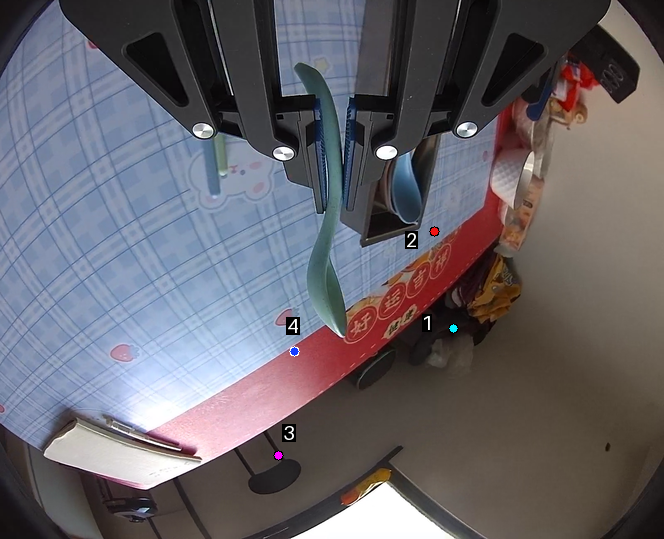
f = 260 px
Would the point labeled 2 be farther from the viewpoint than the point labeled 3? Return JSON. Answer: {"answer": false}
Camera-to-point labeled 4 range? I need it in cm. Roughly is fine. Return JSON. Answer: {"answer_cm": 33}
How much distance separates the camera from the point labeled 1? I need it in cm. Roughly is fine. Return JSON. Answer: {"answer_cm": 97}
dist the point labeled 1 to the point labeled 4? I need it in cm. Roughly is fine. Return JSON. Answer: {"answer_cm": 86}
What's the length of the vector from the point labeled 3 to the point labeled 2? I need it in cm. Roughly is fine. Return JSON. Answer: {"answer_cm": 107}
